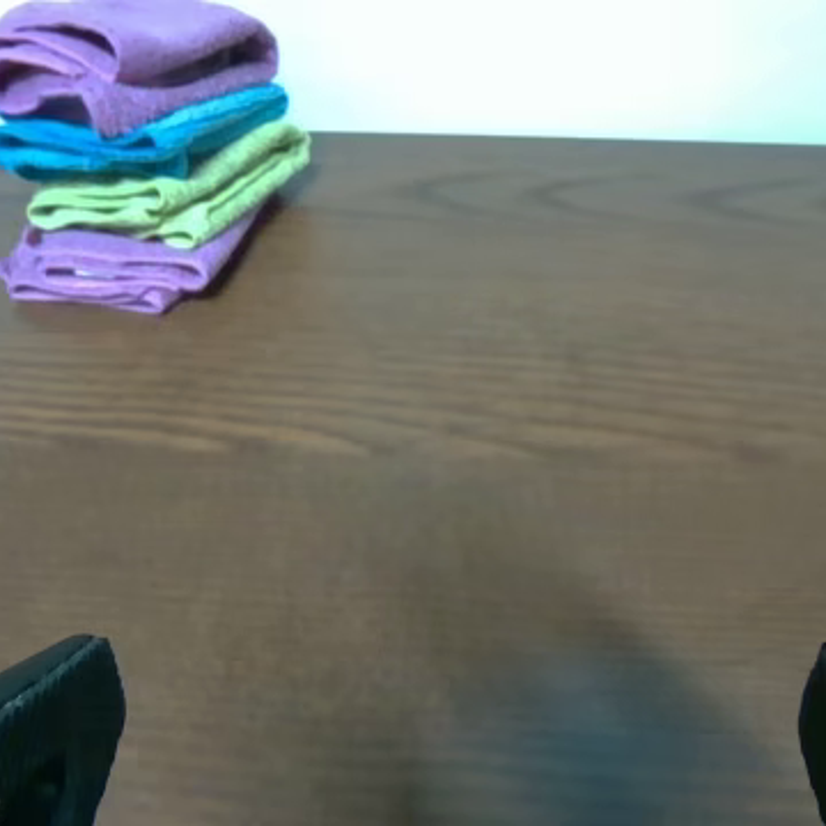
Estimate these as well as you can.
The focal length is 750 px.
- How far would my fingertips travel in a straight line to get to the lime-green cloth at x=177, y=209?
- Around 36.6 centimeters to the lime-green cloth at x=177, y=209.
